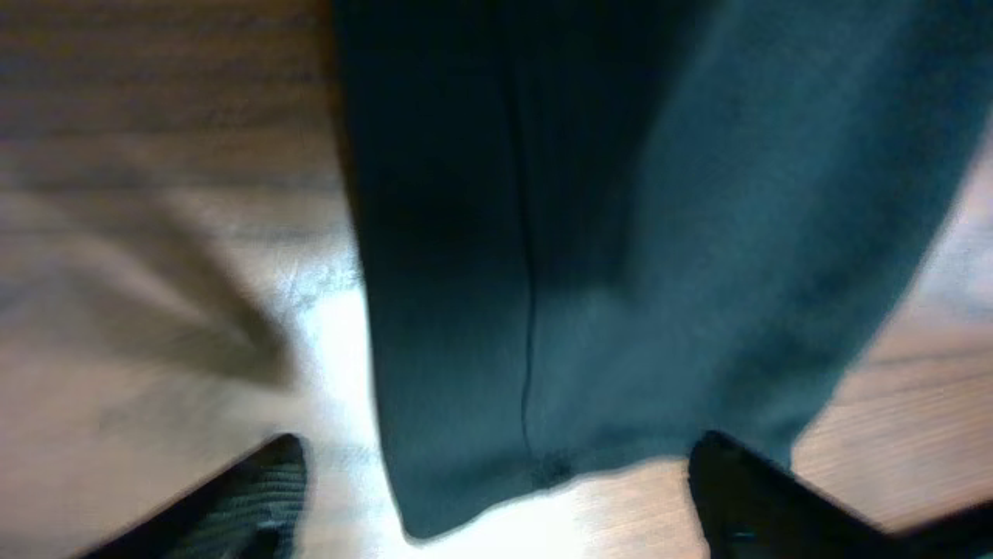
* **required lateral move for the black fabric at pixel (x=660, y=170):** Right
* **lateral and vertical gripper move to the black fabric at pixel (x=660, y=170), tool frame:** Right: 3 cm and up: 5 cm
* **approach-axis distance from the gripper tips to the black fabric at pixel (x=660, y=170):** 3 cm
